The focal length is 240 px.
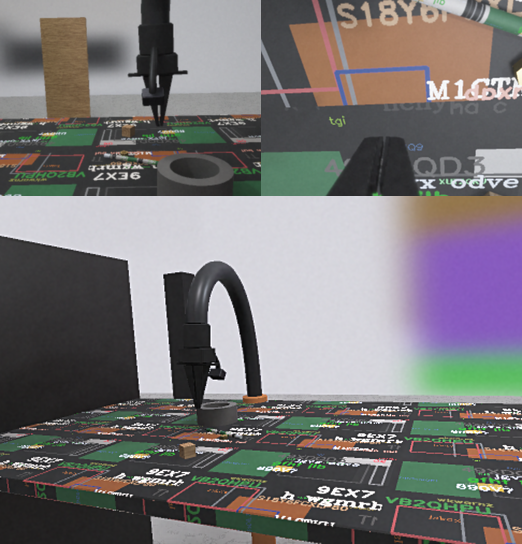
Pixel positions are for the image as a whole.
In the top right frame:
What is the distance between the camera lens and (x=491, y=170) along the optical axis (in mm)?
197

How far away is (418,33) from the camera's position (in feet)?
0.450

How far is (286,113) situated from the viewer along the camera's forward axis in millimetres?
186

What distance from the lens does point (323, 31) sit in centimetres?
14.4

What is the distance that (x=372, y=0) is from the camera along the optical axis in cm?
12.9

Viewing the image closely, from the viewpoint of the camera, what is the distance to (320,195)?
24.3 cm

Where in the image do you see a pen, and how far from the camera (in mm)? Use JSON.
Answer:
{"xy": [485, 14], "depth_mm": 117}

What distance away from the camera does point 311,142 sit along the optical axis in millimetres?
201
